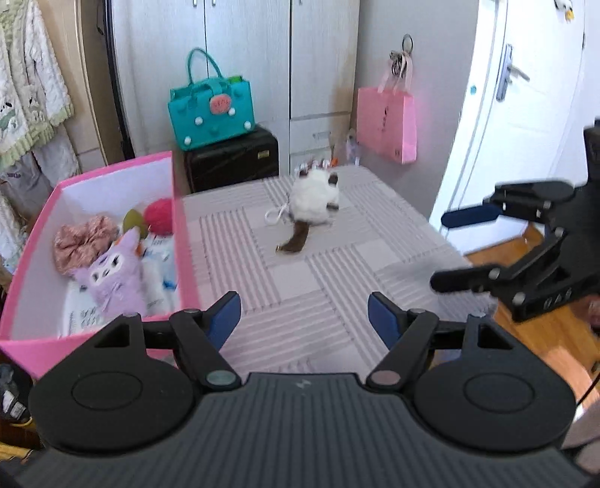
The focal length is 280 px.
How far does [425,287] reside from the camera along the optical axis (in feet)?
1.106

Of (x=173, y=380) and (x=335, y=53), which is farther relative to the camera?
(x=335, y=53)

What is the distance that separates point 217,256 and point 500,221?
144.1 cm

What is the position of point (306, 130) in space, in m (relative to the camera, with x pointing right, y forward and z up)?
(0.020, 1.291, 0.485)

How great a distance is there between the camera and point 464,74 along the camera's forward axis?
671 millimetres

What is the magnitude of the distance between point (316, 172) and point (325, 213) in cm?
6.1

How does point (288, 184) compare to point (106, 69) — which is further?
point (106, 69)

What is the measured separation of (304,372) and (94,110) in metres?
1.261

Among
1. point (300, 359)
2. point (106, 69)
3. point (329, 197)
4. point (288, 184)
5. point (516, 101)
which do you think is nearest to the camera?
point (300, 359)

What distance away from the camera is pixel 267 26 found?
2.924 feet

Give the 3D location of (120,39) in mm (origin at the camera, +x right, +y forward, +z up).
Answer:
(-656, 665, 692)

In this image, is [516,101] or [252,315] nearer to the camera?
[252,315]

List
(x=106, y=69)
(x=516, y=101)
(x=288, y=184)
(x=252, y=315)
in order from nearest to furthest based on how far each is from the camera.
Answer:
(x=252, y=315) < (x=288, y=184) < (x=516, y=101) < (x=106, y=69)

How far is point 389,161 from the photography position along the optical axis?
1.163 m

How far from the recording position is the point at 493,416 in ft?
0.122

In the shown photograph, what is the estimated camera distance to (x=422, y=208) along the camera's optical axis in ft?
3.433

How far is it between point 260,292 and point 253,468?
0.981 feet

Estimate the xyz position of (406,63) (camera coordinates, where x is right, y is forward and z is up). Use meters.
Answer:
(0.392, 0.858, 0.629)

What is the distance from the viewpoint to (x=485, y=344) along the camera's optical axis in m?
0.074

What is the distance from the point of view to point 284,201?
1.540 ft

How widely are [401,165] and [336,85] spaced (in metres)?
0.496

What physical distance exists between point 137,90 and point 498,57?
129.1 cm

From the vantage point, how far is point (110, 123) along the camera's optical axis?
3.328 feet
